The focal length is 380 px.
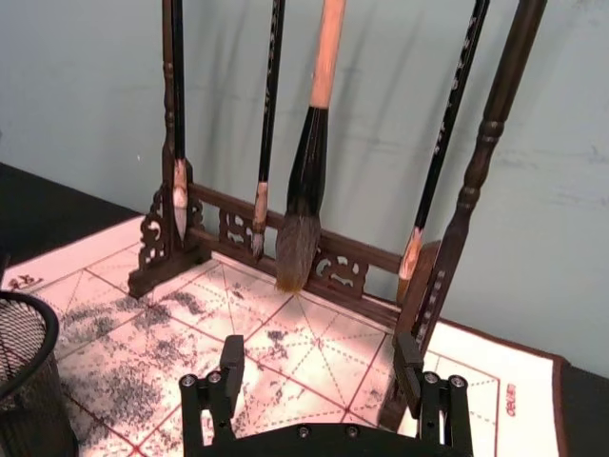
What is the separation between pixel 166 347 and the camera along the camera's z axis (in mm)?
306

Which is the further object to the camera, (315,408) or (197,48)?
(197,48)

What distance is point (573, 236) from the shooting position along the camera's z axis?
0.320 metres

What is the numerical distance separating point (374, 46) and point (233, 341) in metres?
0.289

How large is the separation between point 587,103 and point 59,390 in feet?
1.326

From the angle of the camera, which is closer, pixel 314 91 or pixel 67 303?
pixel 314 91

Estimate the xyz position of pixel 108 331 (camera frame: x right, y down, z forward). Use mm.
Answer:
(-164, 87, 314)

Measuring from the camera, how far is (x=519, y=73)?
0.644ft

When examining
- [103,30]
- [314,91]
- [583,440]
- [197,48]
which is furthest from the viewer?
[103,30]

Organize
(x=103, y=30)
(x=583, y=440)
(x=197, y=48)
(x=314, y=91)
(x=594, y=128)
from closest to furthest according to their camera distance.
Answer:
(x=314, y=91) → (x=583, y=440) → (x=594, y=128) → (x=197, y=48) → (x=103, y=30)

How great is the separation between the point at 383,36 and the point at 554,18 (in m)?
0.128

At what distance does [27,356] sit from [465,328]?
357 millimetres

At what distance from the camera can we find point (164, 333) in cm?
32.0

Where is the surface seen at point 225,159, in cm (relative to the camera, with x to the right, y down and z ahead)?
(-9.1, -8.3, 44.8)

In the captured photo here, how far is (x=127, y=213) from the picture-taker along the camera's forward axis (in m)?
0.515

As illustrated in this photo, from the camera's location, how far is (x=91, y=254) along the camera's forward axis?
0.415 meters

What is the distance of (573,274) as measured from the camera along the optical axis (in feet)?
1.080

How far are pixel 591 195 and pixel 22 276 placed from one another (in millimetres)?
524

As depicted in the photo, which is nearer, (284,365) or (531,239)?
(284,365)

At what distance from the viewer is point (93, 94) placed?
508mm

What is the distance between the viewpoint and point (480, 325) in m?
0.378

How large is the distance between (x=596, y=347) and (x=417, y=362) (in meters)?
0.297

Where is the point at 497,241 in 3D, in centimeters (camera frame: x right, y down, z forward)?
(18.2, 1.2, 34.8)
